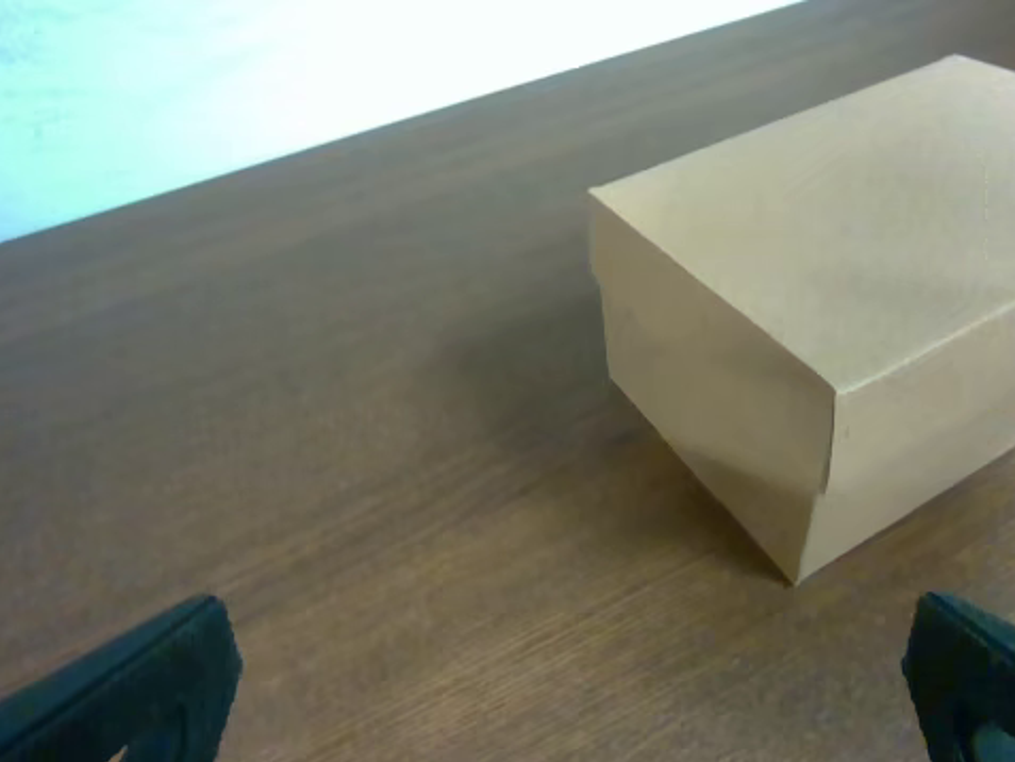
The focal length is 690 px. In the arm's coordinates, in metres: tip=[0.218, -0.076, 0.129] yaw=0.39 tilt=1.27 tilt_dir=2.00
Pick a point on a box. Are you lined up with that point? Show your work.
Box: pixel (907, 267)
Spot straight below the gripper: below the picture
Offset right in the picture ≈ 0.097 m
Offset up in the picture ≈ 0.133 m
Picture right, in the arm's axes = (cos(yaw), sin(yaw)) = (cos(0.39), sin(0.39)) = (0.925, 0.380)
Picture up, in the arm's axes = (-sin(yaw), cos(yaw)) = (-0.380, 0.925)
Move = offset right * picture right + offset up * picture up = 0.097 * (0.925, 0.380) + 0.133 * (-0.380, 0.925) = (0.039, 0.160) m
Goal = tip + move = (0.218, -0.076) + (0.039, 0.160) = (0.257, 0.084) m
Length of the move = sqrt(0.039^2 + 0.160^2) = 0.165 m
Lined up (within 0.02 m)? 0.165 >= 0.02, so no
